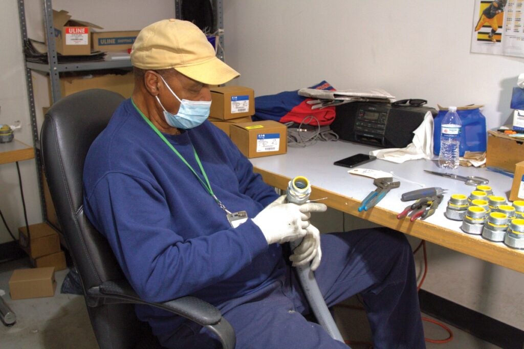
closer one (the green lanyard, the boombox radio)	the green lanyard
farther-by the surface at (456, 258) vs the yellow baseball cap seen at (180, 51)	82 centimetres
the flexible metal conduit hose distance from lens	226 centimetres
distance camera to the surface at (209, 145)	234 centimetres
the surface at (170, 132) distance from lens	222 centimetres
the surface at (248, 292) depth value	216 centimetres
